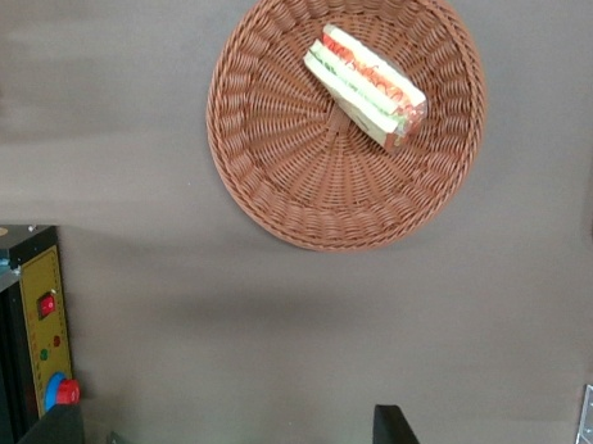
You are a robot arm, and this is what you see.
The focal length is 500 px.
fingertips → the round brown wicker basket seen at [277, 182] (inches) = 17.6
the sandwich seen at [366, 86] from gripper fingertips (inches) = 15.4
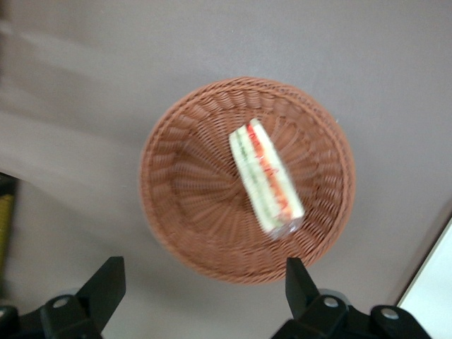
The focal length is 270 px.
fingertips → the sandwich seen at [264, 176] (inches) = 7.0
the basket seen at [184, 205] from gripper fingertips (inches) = 10.7
